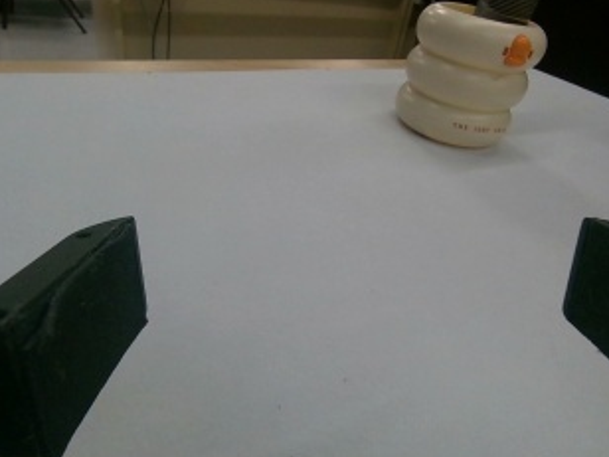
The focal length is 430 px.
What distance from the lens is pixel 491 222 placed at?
278mm

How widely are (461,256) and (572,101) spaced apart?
17.23 inches

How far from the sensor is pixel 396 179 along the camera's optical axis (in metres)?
0.306

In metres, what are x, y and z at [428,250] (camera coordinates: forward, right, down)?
(0.243, 0.070, 0.012)

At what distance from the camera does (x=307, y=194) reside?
0.885 feet

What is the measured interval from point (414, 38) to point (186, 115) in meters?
1.878

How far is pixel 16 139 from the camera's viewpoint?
10.48 inches

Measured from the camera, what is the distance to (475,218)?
0.279 m

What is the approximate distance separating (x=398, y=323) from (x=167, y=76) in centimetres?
32.0

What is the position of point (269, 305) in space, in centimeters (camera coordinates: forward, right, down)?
(19.2, -1.5, 3.4)

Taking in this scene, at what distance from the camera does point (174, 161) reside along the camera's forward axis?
10.93 inches

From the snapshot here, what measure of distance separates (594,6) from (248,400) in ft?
2.798

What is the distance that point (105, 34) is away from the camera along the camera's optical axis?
4.974 feet

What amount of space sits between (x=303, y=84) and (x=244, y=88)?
0.069m

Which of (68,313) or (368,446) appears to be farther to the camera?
(368,446)

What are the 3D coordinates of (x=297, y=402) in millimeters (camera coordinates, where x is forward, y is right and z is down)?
(157, -3, 64)

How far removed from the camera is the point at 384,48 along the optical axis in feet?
6.259

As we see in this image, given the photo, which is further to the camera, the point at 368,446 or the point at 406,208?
the point at 406,208

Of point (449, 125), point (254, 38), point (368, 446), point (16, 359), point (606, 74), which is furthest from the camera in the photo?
point (254, 38)

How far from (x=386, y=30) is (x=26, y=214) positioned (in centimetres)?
192.0

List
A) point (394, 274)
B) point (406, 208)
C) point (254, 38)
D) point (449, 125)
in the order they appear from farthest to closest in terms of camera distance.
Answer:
point (254, 38) > point (449, 125) > point (406, 208) > point (394, 274)

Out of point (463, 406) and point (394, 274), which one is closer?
point (463, 406)

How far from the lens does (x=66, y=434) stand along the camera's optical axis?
66mm
